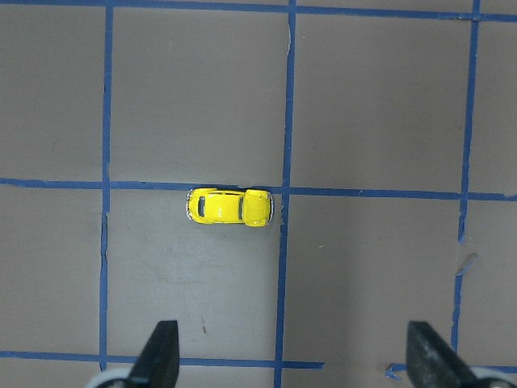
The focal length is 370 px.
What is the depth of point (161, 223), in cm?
50.7
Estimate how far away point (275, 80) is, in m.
0.50
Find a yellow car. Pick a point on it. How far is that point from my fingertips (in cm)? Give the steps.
Where the fingertips would meet: at (289, 329), depth ≈ 16.0 cm
Yellow car: at (250, 208), depth ≈ 47.5 cm
Forward = object depth - fingertip depth = 47.5 - 16.0 = 31.5 cm
Right of the fingertips ≈ -2.5 cm
Down from the fingertips ≈ -4.1 cm
Total distance = √(forward² + right² + down²) = √(31.5² + (-2.5)² + (-4.1)²) = 31.9 cm
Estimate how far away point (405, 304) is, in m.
0.51
